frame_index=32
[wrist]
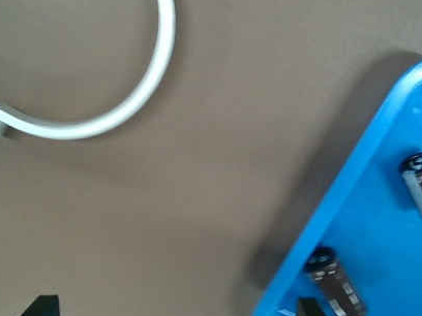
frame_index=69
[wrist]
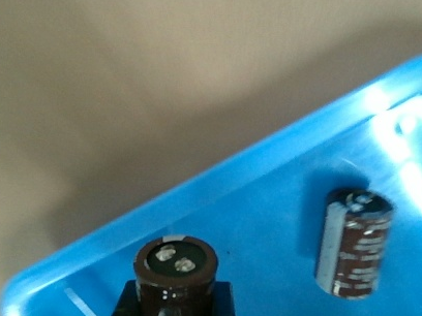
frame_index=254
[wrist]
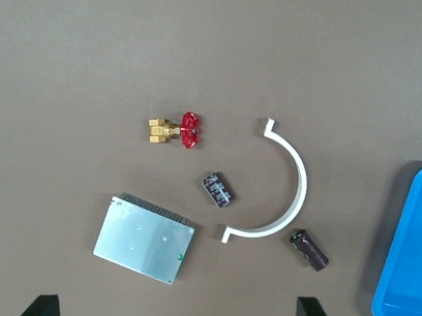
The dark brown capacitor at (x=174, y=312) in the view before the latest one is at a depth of 12.8 cm.
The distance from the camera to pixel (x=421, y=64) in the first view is 26.1 cm.
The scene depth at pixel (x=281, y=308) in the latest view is 64.3 cm.
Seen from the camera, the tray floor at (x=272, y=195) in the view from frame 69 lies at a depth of 20.1 cm.
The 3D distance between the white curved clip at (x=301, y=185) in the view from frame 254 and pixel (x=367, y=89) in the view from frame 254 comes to 16.9 cm.
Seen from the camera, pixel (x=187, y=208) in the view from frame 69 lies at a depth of 17.0 cm.
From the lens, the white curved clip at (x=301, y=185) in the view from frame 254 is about 59.1 cm away.
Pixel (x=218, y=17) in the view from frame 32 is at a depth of 28.1 cm.
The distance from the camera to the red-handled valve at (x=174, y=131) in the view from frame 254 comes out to 58.5 cm.
